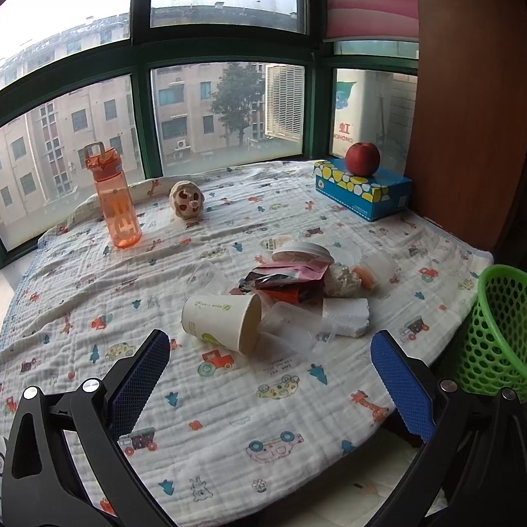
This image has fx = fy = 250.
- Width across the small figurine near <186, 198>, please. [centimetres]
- 7.7 centimetres
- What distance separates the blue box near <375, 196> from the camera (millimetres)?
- 493 millimetres
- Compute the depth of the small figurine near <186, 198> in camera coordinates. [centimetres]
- 52.6 centimetres
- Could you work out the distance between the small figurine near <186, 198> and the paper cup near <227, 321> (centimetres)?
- 36.2 centimetres
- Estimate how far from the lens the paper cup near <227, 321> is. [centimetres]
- 26.5 centimetres
